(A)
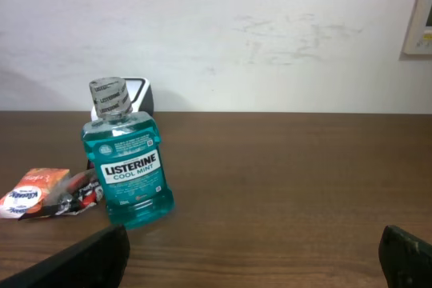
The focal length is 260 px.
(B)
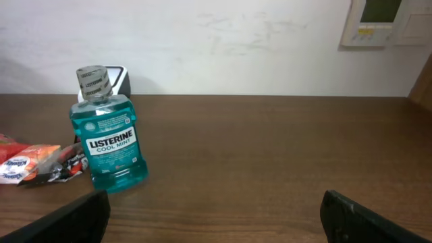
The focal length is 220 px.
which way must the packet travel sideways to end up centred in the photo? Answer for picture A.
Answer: right
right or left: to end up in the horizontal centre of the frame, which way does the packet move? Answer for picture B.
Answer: right
